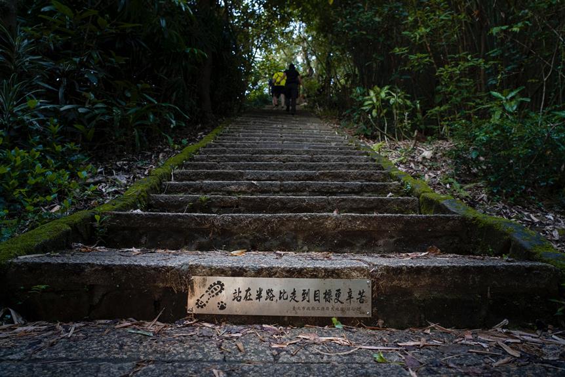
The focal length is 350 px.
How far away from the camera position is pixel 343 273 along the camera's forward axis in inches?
69.9

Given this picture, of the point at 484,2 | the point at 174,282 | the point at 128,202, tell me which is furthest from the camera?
the point at 484,2

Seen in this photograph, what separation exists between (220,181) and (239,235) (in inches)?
47.3

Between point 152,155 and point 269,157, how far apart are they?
1541 mm

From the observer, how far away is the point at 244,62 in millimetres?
9602

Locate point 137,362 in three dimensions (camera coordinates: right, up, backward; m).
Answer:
(-0.58, -0.69, -1.37)

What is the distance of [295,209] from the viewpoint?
297 cm

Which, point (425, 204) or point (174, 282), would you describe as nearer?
point (174, 282)

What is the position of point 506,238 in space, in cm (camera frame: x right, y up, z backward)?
(140, -31, -215)

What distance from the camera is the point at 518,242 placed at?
6.75ft

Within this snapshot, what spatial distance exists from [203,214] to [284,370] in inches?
53.4

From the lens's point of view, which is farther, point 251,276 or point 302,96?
point 302,96

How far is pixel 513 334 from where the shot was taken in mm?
1621

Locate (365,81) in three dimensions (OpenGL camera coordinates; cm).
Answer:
(204, 263, -852)

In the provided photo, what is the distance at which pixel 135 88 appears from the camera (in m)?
4.31

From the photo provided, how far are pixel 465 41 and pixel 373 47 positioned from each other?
8.71 feet

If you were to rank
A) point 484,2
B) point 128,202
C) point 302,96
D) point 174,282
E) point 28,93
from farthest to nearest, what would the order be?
1. point 302,96
2. point 484,2
3. point 28,93
4. point 128,202
5. point 174,282

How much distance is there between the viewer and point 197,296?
1.73 metres

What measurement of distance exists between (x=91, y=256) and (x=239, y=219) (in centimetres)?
94

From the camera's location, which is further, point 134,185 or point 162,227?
point 134,185

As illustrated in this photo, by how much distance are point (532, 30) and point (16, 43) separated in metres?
6.12

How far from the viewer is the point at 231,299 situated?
1.73m

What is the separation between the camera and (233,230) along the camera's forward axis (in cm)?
247
